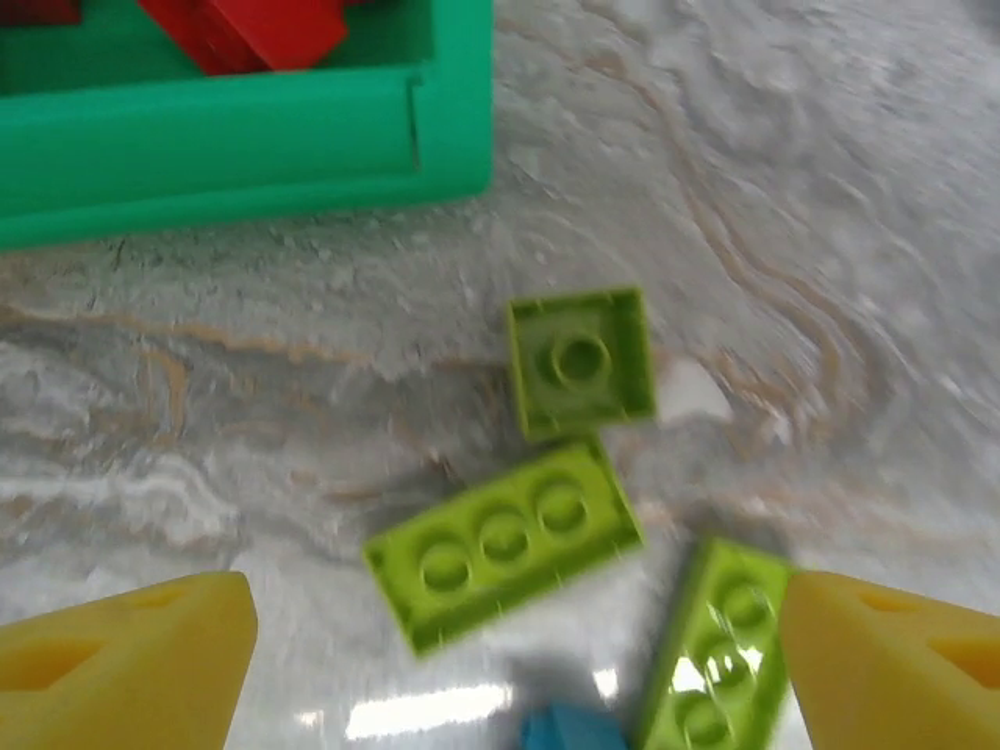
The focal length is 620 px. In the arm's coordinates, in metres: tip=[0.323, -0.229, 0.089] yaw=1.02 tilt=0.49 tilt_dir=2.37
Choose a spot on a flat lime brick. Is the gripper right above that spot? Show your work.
Flat lime brick: pixel (503, 542)
Spot straight below the gripper: (489, 526)
Error right in the picture ≈ 0.004 m
Error up in the picture ≈ -0.005 m
Picture right, in the arm's axes = (cos(yaw), sin(yaw)) = (cos(1.02), sin(1.02)) = (0.523, 0.852)
Picture up, in the arm's axes = (-sin(yaw), cos(yaw)) = (-0.852, 0.523)
Move = error right * picture right + error up * picture up = 0.004 * (0.523, 0.852) + (-0.005) * (-0.852, 0.523) = (0.006, 0.001) m
Goal = tip + move = (0.323, -0.229) + (0.006, 0.001) = (0.329, -0.228) m
Length of the move = sqrt(0.006^2 + 0.001^2) = 0.006 m
Lined up (within 0.02 m)? 0.006 < 0.02, so yes
